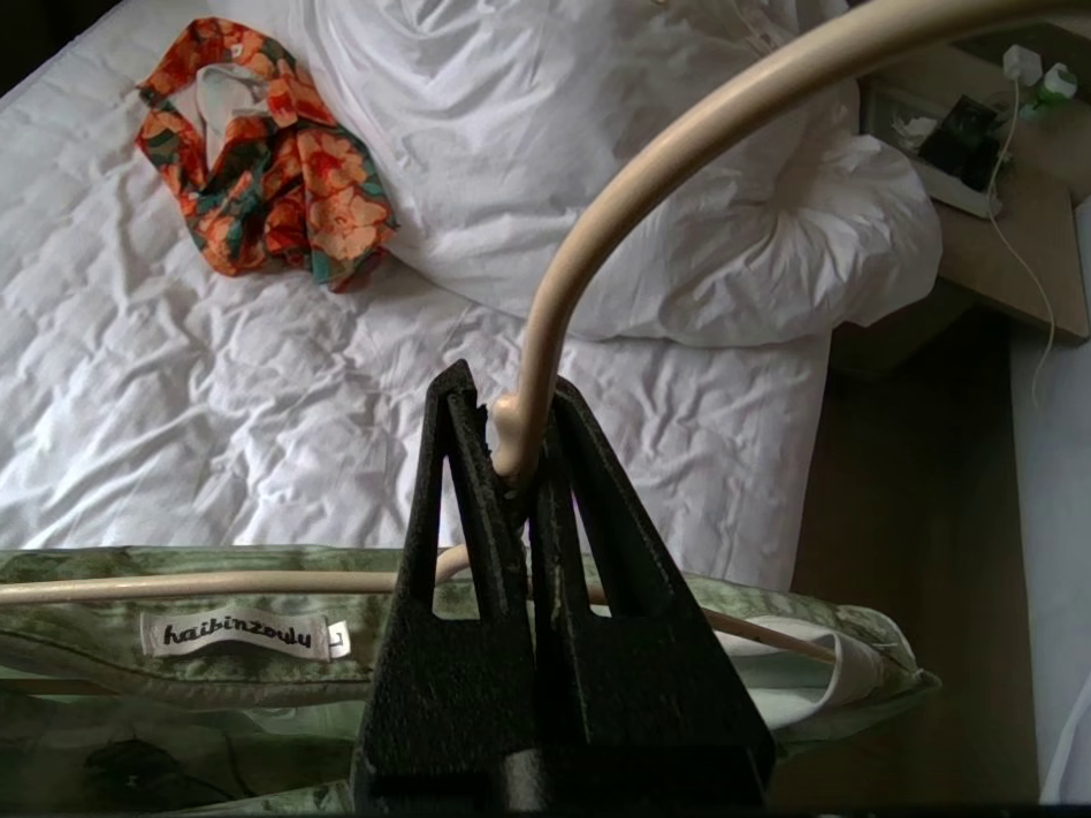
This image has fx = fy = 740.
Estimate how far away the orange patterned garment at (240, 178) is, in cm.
93.0
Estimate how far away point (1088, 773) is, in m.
0.935
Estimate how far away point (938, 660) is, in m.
1.465
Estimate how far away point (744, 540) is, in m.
0.861
